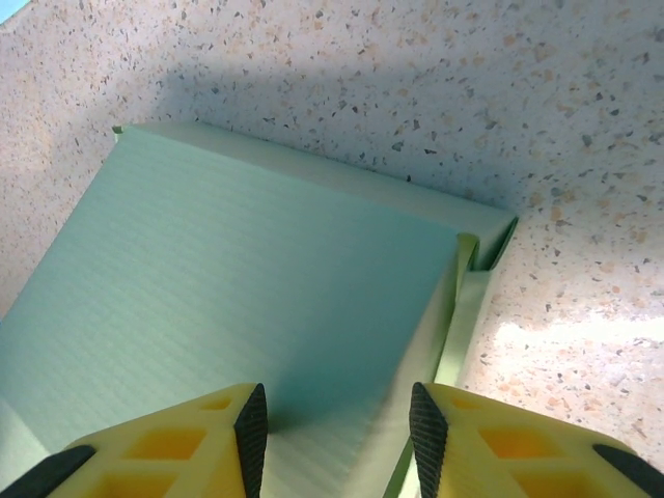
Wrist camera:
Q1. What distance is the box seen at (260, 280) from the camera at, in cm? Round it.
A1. 12

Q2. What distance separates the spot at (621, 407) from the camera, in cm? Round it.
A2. 13

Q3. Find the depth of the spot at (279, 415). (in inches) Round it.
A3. 4

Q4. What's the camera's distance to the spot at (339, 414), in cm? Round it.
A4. 10

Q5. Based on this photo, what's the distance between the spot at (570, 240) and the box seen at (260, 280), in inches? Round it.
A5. 4

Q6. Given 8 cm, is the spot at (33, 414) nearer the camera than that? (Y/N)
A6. N

